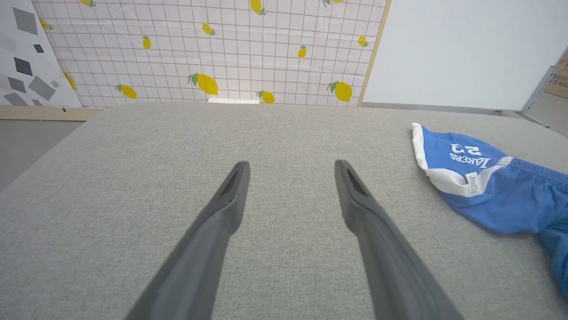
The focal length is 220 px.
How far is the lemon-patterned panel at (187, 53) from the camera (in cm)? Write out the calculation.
True size ≈ 124.8 cm
Edge pixels: (54, 53), (372, 53)
Apparent size = 372 − 54 = 318 px
Depth = focal length × true size ÷ apparent size = 220 × 124.8 ÷ 318 = 86.3 cm
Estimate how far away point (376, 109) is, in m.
0.48
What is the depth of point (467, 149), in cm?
33.9
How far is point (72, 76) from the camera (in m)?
0.84
